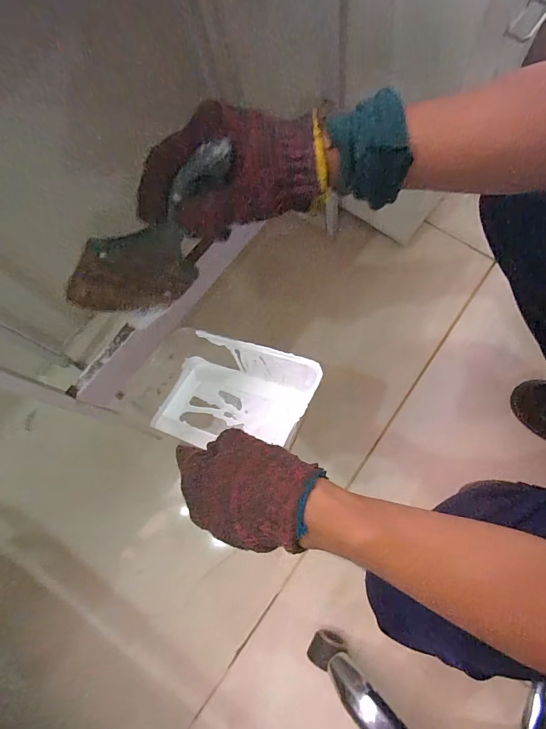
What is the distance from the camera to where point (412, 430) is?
0.649 metres

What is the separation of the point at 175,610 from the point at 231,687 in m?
0.148

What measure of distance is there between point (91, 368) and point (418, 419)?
51.3cm

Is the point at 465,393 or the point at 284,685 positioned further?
the point at 465,393

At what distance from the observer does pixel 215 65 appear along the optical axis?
56.5cm

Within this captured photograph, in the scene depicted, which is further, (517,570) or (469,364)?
(469,364)

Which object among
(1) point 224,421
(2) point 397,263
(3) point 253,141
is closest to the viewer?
(3) point 253,141

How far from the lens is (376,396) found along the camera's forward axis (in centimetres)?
69.0

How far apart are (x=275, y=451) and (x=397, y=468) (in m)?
0.420

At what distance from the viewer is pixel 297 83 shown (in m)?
0.617

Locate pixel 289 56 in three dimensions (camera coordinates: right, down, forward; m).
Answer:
(0.029, -0.395, 0.575)

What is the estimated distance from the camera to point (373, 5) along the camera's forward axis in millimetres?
529

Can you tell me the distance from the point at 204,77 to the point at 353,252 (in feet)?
1.068

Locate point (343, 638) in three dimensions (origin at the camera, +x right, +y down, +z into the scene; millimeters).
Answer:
(114, 440, 545)

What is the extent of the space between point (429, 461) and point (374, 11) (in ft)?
2.036

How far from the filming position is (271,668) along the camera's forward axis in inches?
21.59

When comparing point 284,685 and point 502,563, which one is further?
point 284,685

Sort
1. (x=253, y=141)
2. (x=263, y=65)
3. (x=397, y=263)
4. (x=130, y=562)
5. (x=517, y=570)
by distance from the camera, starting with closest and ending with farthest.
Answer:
(x=517, y=570) < (x=253, y=141) < (x=263, y=65) < (x=130, y=562) < (x=397, y=263)

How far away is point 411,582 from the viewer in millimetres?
223

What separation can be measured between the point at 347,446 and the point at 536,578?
42.1cm

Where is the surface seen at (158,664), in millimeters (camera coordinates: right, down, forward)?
(-178, 476, 561)

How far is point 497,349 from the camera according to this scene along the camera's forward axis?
66.8cm

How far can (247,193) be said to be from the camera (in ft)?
1.006
